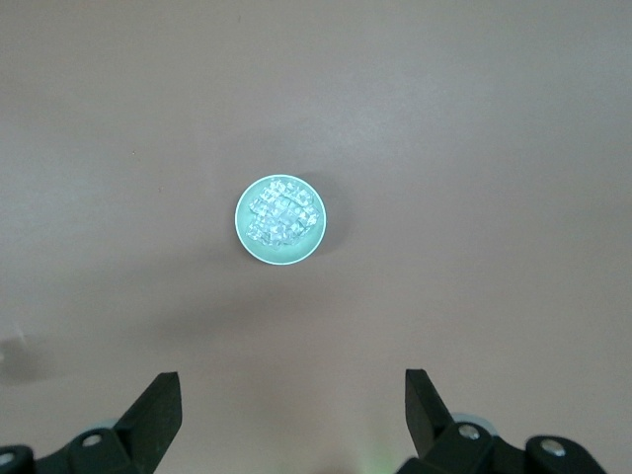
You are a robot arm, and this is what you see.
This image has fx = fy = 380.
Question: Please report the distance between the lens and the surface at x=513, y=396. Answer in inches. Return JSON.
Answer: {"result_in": 26.5}

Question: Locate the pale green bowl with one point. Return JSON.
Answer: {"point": [245, 242]}

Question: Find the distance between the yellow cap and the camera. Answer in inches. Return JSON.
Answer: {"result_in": null}

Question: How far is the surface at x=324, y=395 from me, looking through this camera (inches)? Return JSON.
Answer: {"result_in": 26.2}

